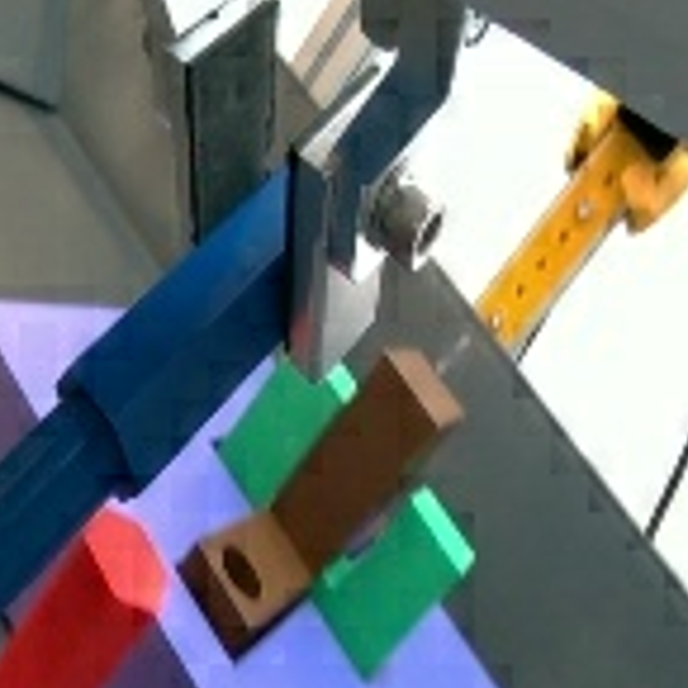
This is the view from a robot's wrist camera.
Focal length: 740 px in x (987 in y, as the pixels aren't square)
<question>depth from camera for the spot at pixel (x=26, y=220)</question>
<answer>Depth: 44.0 centimeters.</answer>
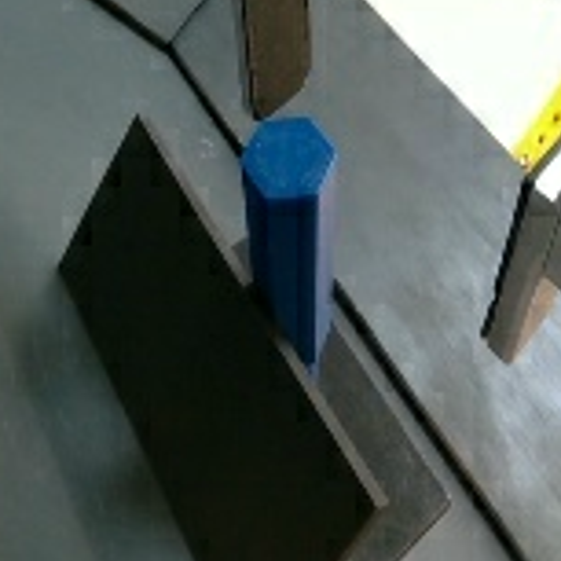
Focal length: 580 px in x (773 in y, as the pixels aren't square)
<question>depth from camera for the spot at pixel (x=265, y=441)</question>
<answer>Depth: 14.7 centimeters.</answer>
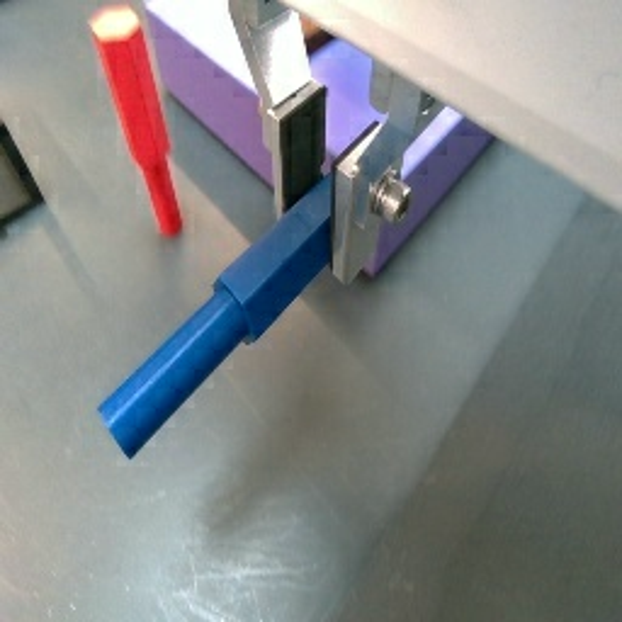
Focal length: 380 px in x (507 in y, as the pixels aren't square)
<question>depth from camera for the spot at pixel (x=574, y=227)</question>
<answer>Depth: 24.4 centimeters.</answer>
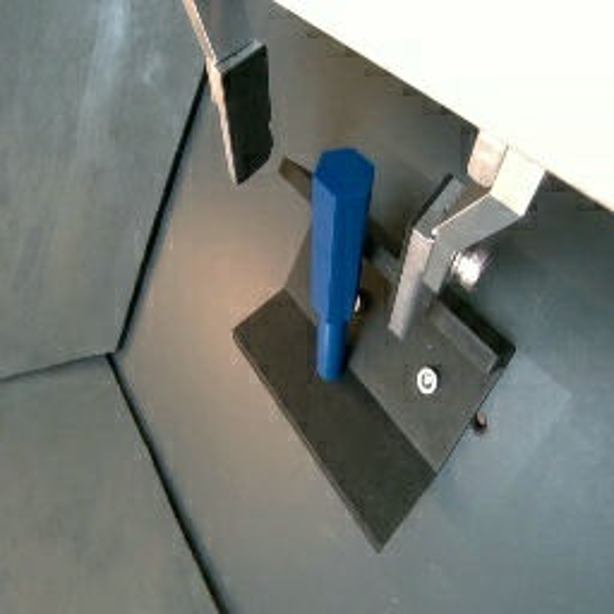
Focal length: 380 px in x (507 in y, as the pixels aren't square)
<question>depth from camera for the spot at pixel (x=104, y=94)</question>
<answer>Depth: 29.9 centimeters.</answer>
